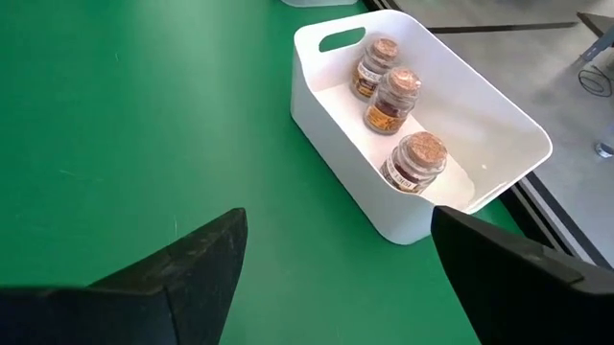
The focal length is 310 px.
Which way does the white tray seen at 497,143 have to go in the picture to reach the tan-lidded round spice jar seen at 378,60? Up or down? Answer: up
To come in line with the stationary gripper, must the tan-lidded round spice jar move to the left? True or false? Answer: true
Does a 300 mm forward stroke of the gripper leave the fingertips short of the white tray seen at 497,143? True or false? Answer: false
